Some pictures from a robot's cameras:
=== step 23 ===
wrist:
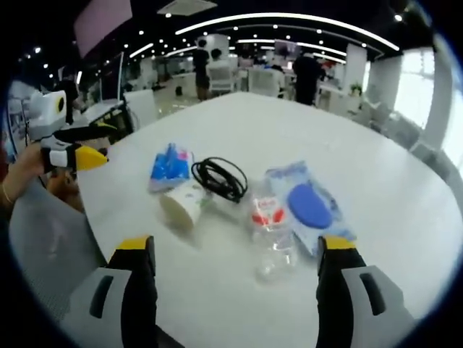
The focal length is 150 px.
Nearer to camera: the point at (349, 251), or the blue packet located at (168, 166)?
the point at (349, 251)
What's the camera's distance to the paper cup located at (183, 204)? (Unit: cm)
around 20.1cm
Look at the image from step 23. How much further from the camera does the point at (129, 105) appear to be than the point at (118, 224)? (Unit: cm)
around 124.6cm
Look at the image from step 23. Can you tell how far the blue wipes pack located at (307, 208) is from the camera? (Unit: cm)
around 25.3cm
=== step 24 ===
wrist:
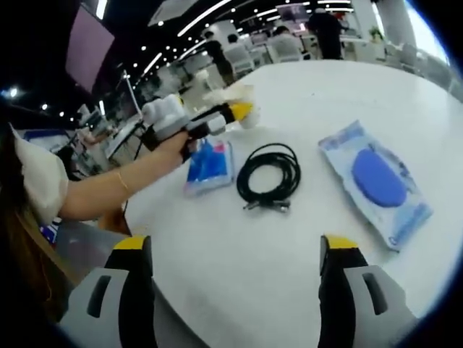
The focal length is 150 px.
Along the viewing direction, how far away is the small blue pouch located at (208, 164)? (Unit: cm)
around 29.7cm
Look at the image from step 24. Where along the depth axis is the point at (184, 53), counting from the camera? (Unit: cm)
around 370.6cm
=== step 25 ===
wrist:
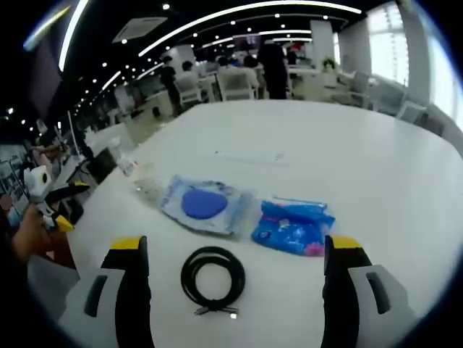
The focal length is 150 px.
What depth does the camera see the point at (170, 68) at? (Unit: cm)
around 262.0cm
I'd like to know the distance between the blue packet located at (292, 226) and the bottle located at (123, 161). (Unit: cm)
around 43.5cm
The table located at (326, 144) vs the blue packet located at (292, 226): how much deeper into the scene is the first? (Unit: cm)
around 18.5cm
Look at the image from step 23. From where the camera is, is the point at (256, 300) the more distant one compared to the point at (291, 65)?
no
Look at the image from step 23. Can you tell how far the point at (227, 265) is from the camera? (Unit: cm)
around 19.0cm
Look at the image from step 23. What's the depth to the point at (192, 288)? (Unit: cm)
around 15.9cm
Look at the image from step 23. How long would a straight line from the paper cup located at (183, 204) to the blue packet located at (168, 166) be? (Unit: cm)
around 15.8cm
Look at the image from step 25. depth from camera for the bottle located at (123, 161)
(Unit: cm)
around 34.5cm
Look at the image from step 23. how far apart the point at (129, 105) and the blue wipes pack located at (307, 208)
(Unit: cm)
around 210.2cm
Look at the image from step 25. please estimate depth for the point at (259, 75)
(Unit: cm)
around 242.9cm
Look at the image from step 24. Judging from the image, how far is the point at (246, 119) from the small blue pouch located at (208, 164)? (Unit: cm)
around 12.1cm
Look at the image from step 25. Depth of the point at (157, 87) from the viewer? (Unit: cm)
around 407.0cm
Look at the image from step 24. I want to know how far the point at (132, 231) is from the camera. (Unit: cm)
around 29.7cm
